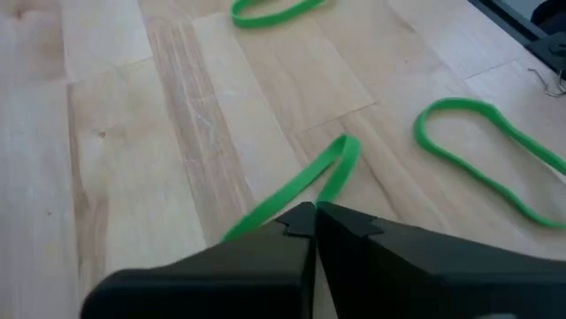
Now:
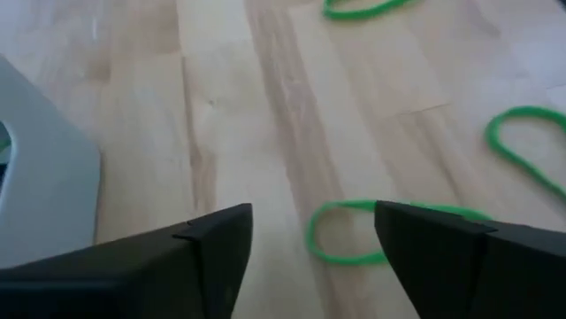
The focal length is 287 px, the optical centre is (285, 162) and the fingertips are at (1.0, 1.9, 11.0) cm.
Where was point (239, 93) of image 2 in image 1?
[136, 119]
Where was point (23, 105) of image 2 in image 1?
out of view
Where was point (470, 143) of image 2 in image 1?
[400, 143]
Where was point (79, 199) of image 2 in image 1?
out of view
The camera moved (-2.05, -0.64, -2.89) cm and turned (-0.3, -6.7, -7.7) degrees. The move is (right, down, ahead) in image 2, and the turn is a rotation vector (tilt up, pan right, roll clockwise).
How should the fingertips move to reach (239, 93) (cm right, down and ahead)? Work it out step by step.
Same point in image 1: (136, 119)
Lens distortion: small
Corrected for the turn = (136, 119) rotated by (0.3, 6.7, 7.7) degrees = (183, 103)
Parallax in x = 183 - 239 = -56 px
Pixels from centre = 183 - 285 = -102 px
Depth = (focal length * move right - pixels from centre * move ahead) / parallax = (287 * (-2.05) - (-102) * (-2.89)) / (-56) = (-588.35 - 294.78) / (-56) = -883.13 / (-56) = 15.8 cm
Right of the camera = (x - centre x) * depth / focal length = (239 - 285) * 15.8 / 287 = -2.5 cm
Down from the camera = (y - centre y) * depth / focal length = (93 - 162) * 15.8 / 287 = -3.8 cm
From the fingertips = (right, down, depth) - fingertips = (-2.5, -3.8, 15.8) - (1.0, 1.9, 11.0) = (-3.5, -5.7, 4.8) cm
Between the fingers? no
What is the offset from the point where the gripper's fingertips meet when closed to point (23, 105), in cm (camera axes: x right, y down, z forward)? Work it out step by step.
Same point in image 1: out of view, so can't triangulate
Depth ≈ 10.7 cm
Right of the camera = (x - centre x) * depth / focal length = (23 - 285) * 10.7 / 287 = -9.8 cm
Down from the camera = (y - centre y) * depth / focal length = (105 - 162) * 10.7 / 287 = -2.1 cm
From the fingertips = (right, down, depth) - fingertips = (-9.8, -2.1, 10.7) - (1.0, 1.9, 11.0) = (-10.8, -4.0, -0.3) cm
Between the fingers? no
